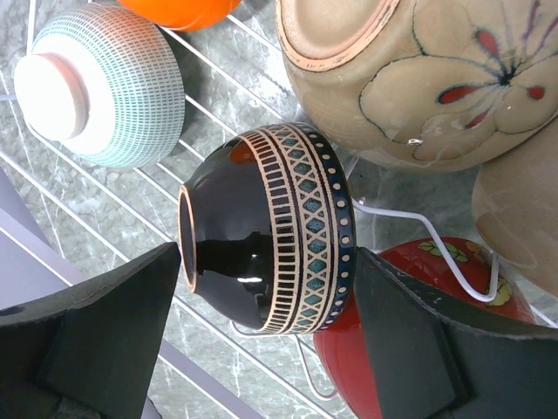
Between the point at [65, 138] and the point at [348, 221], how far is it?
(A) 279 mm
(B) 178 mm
(B) 178 mm
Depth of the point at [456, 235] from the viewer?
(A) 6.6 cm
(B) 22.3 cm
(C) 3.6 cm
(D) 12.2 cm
(B) 22.3 cm
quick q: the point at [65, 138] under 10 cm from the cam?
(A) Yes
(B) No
(B) No
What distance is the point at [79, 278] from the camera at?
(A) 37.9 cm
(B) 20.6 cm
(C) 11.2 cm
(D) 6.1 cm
(B) 20.6 cm
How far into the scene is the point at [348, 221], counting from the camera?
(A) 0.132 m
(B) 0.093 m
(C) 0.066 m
(A) 0.132 m
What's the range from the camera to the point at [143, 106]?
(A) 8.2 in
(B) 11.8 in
(A) 8.2 in
